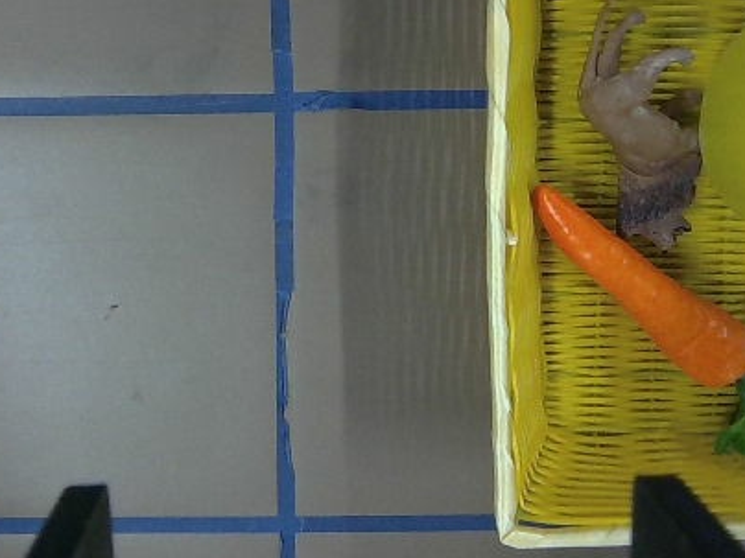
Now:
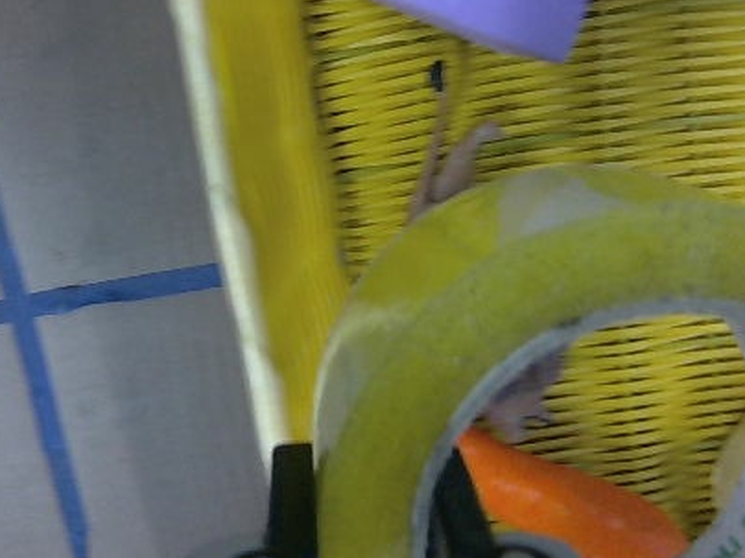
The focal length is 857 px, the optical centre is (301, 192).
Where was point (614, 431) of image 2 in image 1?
[714, 272]
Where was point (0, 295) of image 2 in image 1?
[272, 90]
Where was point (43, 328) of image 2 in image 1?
[297, 121]
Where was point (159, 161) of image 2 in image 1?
[414, 4]
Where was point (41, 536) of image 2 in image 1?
[258, 291]
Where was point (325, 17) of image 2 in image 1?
out of view
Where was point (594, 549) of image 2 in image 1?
[699, 338]
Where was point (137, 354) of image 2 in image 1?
[365, 153]
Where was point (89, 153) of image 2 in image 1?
out of view
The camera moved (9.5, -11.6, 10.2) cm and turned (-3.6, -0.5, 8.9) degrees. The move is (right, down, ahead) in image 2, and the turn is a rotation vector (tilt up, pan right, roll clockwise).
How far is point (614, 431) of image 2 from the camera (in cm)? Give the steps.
Same point in image 1: (714, 272)
Lens distortion: small
Corrected for the turn = (714, 272) rotated by (3.6, 0.5, -8.9) degrees = (726, 153)
Shift in y = 153 - 431 = -278 px
Pixels from centre = 153 - 192 = -39 px
Depth = (focal length * move down - pixels from centre * move ahead) / shift = (857 * (-11.6) - (-39) * 10.2) / (-278) = (-9941.2 - (-397.8)) / (-278) = -9543.4 / (-278) = 34.3 cm
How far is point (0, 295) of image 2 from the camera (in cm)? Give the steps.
Same point in image 1: (272, 90)
Lens distortion: small
Corrected for the turn = (272, 90) rotated by (3.6, 0.5, -8.9) degrees = (259, 40)
Shift in x = 259 - 0 = 259 px
Pixels from centre = 259 - 301 = -42 px
Depth = (focal length * move right - pixels from centre * move ahead) / shift = (857 * 9.5 - (-42) * 10.2) / 259 = (8141.5 - (-428.4)) / 259 = 8569.9 / 259 = 33.1 cm
